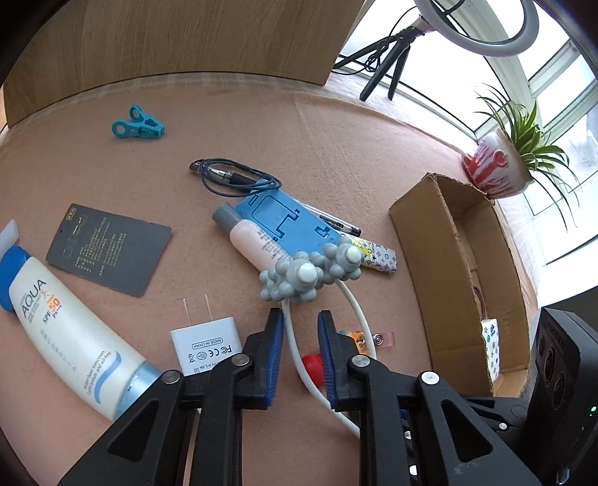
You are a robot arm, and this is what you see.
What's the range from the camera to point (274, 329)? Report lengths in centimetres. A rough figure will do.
Roughly 10 centimetres from the viewpoint.
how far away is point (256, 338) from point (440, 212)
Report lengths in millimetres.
~168 millimetres
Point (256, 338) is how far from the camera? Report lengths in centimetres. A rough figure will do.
Close to 10 centimetres.
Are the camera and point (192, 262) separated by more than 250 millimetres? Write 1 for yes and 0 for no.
0
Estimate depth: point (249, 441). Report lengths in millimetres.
104 millimetres, roughly.
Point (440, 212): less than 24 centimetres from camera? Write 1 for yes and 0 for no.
1
